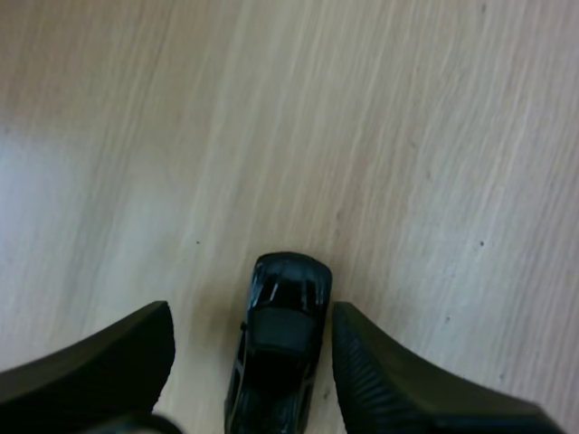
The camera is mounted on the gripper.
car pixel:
(x=280, y=334)
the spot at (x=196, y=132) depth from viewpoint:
135 mm.
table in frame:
True.
